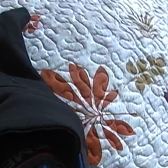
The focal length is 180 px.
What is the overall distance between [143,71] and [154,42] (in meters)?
0.081

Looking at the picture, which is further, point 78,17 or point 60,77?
point 78,17

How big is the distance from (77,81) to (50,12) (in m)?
0.153

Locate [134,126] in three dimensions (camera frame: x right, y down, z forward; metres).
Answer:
(0.081, 0.064, 0.269)

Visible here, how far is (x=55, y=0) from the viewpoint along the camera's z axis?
13.37 inches

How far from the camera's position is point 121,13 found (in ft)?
1.162

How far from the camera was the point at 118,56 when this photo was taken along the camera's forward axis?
1.017 feet

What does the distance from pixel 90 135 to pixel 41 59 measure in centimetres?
14.4

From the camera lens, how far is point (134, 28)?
34.4 centimetres

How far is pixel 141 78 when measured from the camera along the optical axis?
0.304 m

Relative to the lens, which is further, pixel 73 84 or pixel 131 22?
pixel 131 22

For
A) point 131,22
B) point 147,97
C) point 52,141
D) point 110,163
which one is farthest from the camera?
point 131,22

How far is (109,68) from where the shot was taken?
299mm

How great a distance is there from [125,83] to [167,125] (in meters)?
0.106

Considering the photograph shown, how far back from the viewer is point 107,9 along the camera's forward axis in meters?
0.351

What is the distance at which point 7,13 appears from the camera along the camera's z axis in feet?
0.892

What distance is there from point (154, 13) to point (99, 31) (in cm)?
17.5

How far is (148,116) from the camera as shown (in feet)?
0.921

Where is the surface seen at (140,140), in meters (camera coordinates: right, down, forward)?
(0.092, 0.085, 0.263)

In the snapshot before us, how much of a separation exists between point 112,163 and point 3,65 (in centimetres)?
21.8

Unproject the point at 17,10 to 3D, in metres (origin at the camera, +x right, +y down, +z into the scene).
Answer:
(-0.117, -0.140, 0.293)

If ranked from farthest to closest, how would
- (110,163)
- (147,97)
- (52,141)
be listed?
(147,97) → (110,163) → (52,141)
